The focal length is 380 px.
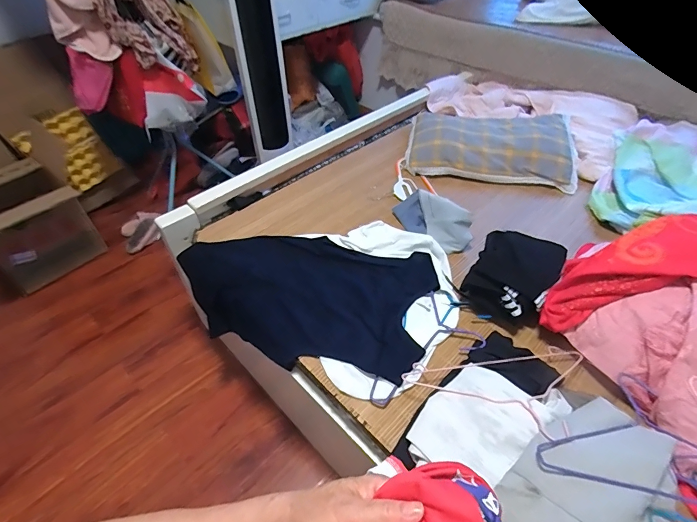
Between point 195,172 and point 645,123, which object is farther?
point 195,172

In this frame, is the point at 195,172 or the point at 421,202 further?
the point at 195,172

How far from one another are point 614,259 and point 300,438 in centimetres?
92.1

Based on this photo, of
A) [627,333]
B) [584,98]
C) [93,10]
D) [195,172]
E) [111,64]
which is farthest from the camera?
[195,172]

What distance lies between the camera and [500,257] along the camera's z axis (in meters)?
0.857

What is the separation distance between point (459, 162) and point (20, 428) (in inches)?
60.95

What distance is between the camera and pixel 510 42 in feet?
5.243

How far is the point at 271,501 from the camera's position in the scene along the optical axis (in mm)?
334

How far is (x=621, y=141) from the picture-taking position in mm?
1225

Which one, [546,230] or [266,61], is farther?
[266,61]

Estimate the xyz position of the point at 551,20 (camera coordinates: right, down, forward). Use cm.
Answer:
(82.6, -98.0, 154.4)

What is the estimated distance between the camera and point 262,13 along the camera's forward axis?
4.540 ft

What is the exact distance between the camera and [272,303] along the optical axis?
0.936 metres

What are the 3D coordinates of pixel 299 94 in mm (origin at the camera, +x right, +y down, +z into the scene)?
(-264, -892, 2037)

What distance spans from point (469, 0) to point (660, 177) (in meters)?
1.271

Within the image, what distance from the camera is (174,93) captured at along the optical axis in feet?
4.672

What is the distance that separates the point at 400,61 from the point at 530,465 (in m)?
1.786

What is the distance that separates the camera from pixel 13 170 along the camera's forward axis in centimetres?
138.4

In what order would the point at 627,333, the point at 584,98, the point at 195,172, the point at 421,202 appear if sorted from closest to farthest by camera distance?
the point at 627,333 → the point at 421,202 → the point at 584,98 → the point at 195,172

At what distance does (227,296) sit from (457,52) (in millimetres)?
1550

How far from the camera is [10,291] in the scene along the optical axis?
4.827ft

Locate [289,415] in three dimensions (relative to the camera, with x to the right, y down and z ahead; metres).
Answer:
(-0.178, 0.471, 1.153)

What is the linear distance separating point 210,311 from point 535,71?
158.2cm
